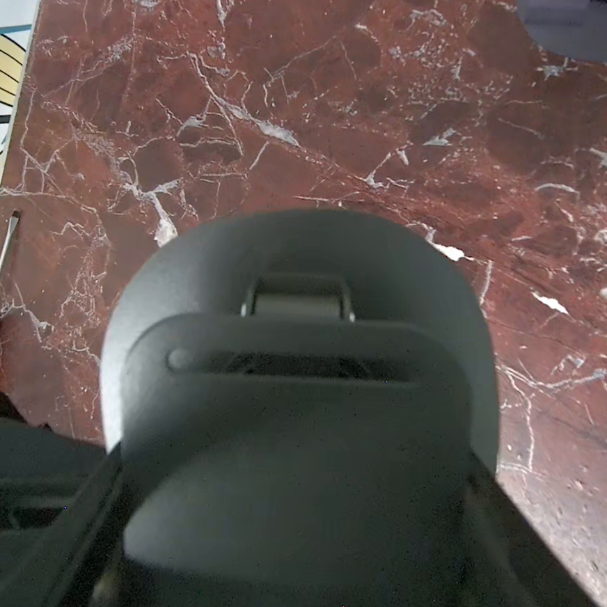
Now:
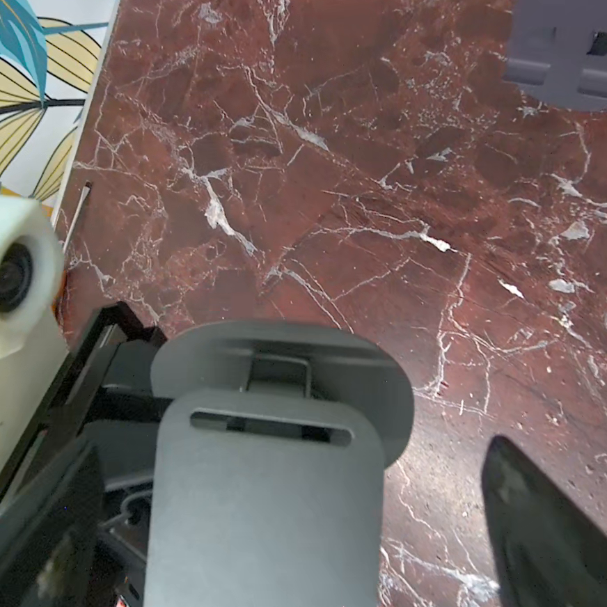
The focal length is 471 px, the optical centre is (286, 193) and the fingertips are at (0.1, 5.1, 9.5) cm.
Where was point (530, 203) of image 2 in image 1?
[564, 189]
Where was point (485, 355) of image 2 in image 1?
[523, 393]
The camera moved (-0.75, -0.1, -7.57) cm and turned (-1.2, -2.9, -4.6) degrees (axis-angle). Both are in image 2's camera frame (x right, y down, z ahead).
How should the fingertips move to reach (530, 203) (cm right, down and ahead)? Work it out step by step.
Match in image 1: (564, 189)
Lens distortion: small
With the camera's turn undone = (564, 189) rotated by (1.2, 2.9, 4.6) degrees = (597, 203)
Shift in x = 597 - 530 = 67 px
Pixels from centre = 597 - 286 = 311 px
Depth = (focal length * move right - pixels from centre * move ahead) / shift = (471 * (-0.75) - 311 * (-7.57)) / 67 = (-353.25 - (-2354.27)) / 67 = 2001.02 / 67 = 29.9 cm
Right of the camera = (x - centre x) * depth / focal length = (530 - 286) * 29.9 / 471 = 15.5 cm
Down from the camera = (y - centre y) * depth / focal length = (203 - 193) * 29.9 / 471 = 0.6 cm
From the fingertips = (right, down, depth) - fingertips = (15.5, 0.6, 29.9) - (0.1, 5.1, 9.5) = (15.4, -4.5, 20.4) cm
Between the fingers? no
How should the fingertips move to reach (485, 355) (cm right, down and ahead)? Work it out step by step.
Match in image 1: (523, 393)
Lens distortion: small
With the camera's turn undone = (523, 393) rotated by (1.2, 2.9, 4.6) degrees = (534, 406)
Shift in y = 406 - 355 = 51 px
Pixels from centre = 406 - 193 = 213 px
Depth = (focal length * move down - pixels from centre * move ahead) / shift = (471 * (-0.1) - 213 * (-7.57)) / 51 = (-47.1 - (-1612.41)) / 51 = 1565.31 / 51 = 30.7 cm
Right of the camera: about 13.0 cm
Down from the camera: about 9.8 cm
From the fingertips = (right, down, depth) - fingertips = (13.0, 9.8, 30.7) - (0.1, 5.1, 9.5) = (12.9, 4.7, 21.2) cm
Between the fingers? no
